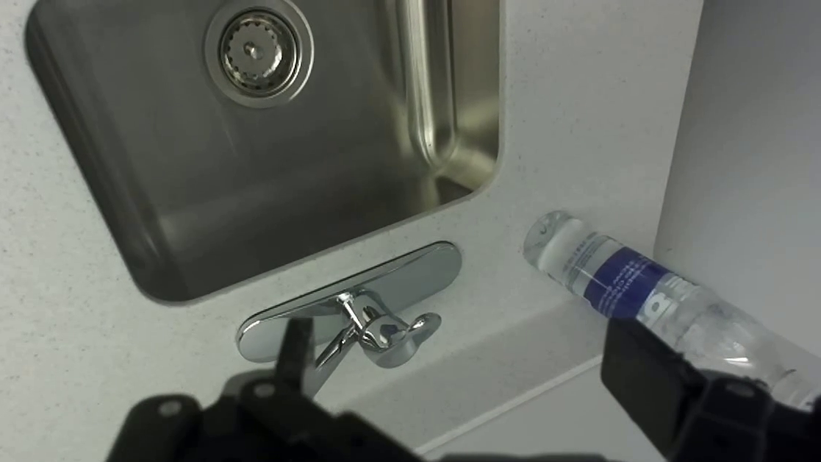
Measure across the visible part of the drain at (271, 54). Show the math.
Physical span ≈ 11.5 cm
Endpoints: (205, 54), (312, 54)
Apparent span = 312 − 205 = 107 px
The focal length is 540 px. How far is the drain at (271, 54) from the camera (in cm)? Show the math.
Depth = focal length × physical span / apparent span = 540 × 11.5 / 107 = 58.0 cm
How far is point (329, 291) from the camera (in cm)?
54.0
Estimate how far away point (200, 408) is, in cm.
11.3
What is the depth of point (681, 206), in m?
0.789
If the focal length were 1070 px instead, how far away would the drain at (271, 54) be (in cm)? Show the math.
Depth = focal length × physical span / apparent span = 1070 × 11.5 / 107 = 115.0 cm
